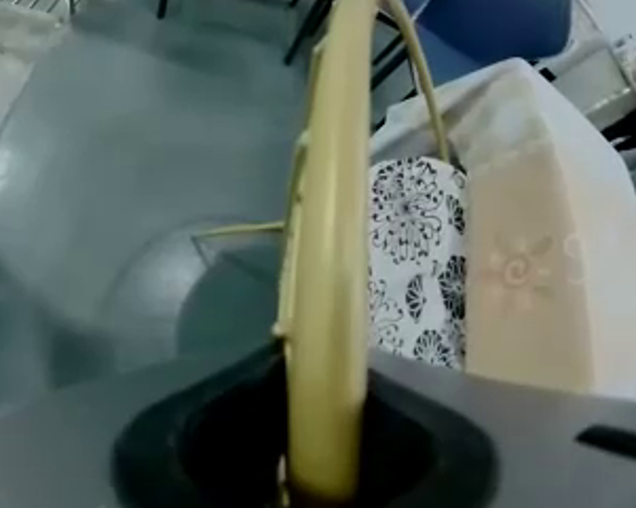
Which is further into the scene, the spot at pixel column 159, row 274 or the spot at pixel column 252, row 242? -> the spot at pixel column 252, row 242
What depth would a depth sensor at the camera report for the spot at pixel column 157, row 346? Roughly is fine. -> 67 centimeters
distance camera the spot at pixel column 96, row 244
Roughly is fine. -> 63 centimeters
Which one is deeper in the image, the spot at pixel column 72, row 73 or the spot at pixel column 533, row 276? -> the spot at pixel column 72, row 73
